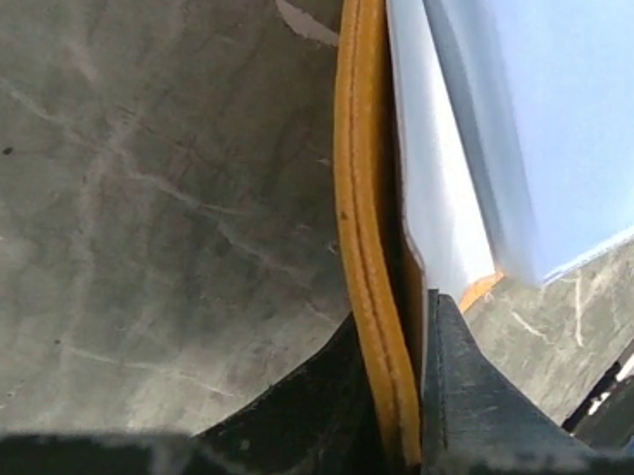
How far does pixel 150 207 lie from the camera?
0.399 ft

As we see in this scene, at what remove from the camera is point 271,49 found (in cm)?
11.5

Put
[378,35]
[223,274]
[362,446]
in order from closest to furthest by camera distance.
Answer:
1. [362,446]
2. [378,35]
3. [223,274]

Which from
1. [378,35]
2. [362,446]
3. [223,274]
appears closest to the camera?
[362,446]

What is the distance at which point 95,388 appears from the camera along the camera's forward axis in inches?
5.48

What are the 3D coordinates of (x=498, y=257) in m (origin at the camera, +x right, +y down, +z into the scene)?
(0.038, 0.004, 0.150)

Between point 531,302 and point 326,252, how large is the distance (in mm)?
77

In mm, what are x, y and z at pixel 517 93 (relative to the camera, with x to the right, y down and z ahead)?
(33, -24, 120)

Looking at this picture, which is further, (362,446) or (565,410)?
(565,410)

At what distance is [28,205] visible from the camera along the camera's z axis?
11.2 cm

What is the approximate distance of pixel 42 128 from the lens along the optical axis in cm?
10.6

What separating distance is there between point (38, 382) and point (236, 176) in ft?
0.155

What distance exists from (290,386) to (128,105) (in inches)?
1.81

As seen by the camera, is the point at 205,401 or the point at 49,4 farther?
the point at 205,401

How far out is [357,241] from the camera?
0.339 feet

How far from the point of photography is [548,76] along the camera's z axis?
0.119 m

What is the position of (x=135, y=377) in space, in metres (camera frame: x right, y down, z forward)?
(-0.032, 0.025, 0.142)

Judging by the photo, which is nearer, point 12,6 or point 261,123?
point 12,6

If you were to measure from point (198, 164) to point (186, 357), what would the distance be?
0.042m

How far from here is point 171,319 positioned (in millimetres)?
138

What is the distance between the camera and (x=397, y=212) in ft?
0.400

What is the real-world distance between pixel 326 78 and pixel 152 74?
0.028m
